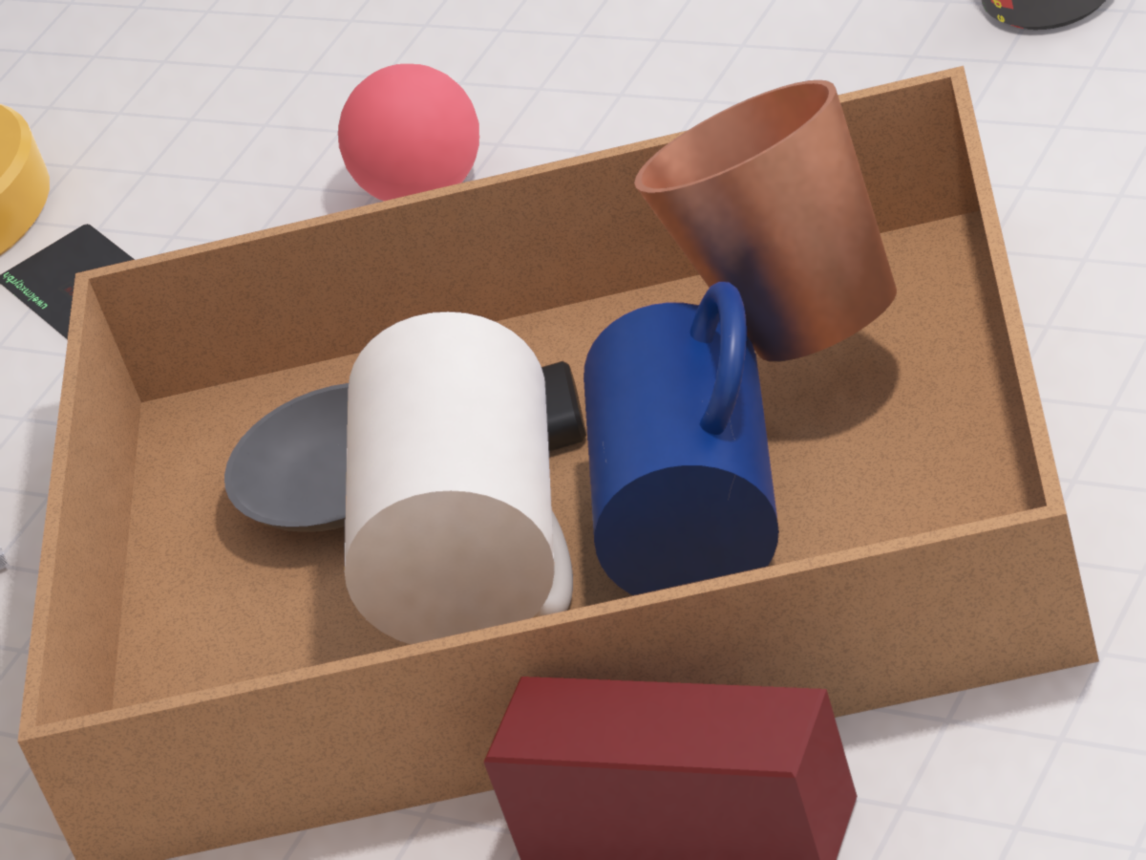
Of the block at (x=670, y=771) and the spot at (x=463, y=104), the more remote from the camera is the spot at (x=463, y=104).
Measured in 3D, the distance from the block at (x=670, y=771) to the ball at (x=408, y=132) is 0.47 m.
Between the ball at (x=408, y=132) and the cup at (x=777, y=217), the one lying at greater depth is the ball.
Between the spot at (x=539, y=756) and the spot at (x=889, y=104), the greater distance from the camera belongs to the spot at (x=889, y=104).
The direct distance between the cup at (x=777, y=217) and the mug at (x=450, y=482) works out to 0.18 m.
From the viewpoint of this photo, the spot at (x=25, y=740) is 1.32 m away.
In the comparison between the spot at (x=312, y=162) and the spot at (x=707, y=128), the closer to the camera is the spot at (x=707, y=128).
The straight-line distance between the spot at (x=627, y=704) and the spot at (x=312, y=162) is 0.52 m.
